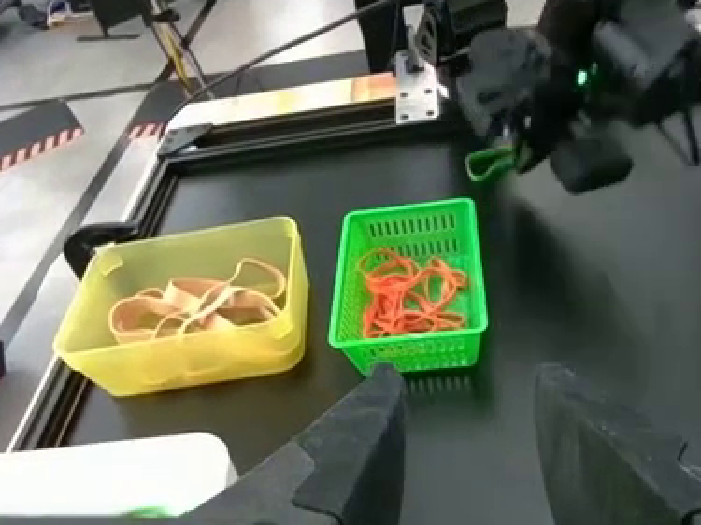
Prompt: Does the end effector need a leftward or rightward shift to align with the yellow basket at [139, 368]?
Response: left

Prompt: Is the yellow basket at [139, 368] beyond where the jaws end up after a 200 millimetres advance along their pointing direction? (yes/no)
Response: yes

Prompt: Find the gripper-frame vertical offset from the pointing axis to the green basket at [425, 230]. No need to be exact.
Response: 0.08 metres down

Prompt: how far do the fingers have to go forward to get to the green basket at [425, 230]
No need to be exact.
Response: around 0.43 metres

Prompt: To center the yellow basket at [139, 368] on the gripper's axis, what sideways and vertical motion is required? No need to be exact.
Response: 0.23 metres left; 0.17 metres down

